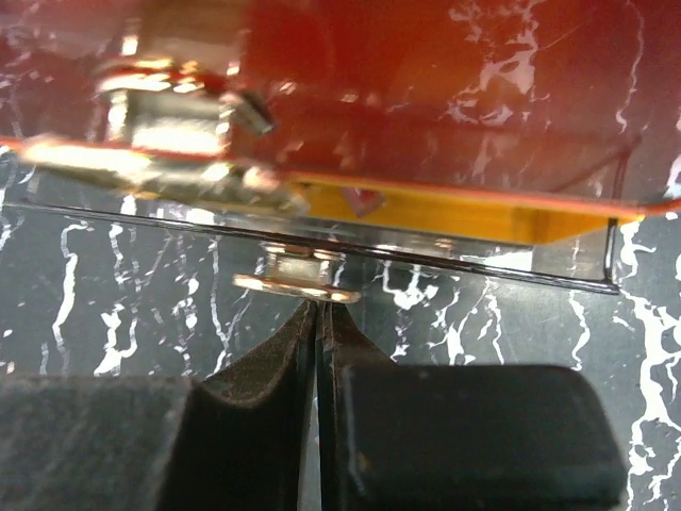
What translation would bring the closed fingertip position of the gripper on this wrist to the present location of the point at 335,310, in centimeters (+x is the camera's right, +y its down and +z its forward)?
(0.6, -0.2, -2.4)

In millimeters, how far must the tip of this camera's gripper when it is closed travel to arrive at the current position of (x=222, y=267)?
128

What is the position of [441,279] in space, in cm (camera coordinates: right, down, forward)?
(5.6, 1.1, 23.5)

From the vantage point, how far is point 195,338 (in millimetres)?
260

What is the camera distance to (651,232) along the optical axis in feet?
0.712

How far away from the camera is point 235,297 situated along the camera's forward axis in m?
0.257

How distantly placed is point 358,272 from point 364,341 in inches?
5.66

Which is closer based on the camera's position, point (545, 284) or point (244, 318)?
point (545, 284)

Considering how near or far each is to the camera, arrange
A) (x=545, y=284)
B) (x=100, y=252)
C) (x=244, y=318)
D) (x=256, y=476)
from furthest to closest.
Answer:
(x=100, y=252) → (x=244, y=318) → (x=545, y=284) → (x=256, y=476)

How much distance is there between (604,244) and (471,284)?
2.85 inches

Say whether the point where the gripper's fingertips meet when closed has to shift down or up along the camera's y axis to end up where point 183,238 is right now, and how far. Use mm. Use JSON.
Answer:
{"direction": "up", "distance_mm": 30}

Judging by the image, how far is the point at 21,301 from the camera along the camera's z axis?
0.933ft

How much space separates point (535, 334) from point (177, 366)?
21.3cm

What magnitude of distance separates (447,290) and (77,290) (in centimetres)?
24.0

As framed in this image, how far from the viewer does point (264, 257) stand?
25.4cm

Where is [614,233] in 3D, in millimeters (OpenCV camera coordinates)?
(139, -13, 212)

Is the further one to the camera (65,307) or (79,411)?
(65,307)

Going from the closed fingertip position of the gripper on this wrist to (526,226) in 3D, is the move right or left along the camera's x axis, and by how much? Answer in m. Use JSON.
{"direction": "right", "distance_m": 0.076}

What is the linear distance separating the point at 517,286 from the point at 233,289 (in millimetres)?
165

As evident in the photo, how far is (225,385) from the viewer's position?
7.3 centimetres

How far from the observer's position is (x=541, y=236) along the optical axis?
5.99 inches

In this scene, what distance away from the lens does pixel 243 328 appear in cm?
25.5

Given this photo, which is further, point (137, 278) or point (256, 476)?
point (137, 278)

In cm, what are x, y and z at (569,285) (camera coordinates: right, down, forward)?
(12.2, 1.4, 22.3)

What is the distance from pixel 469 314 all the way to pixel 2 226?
319 millimetres

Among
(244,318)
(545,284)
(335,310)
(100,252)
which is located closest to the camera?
(335,310)

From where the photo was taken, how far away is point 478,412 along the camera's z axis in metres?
0.032
